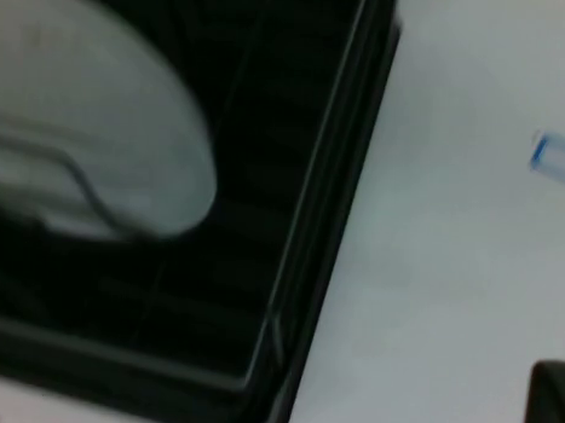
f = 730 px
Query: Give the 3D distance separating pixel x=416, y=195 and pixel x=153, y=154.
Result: Approx. 16.3 cm
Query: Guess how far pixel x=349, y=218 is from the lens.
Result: Approx. 40.2 cm
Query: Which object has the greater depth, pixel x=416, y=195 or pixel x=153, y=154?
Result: Pixel x=416, y=195
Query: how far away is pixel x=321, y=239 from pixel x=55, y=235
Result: Approx. 12.9 cm
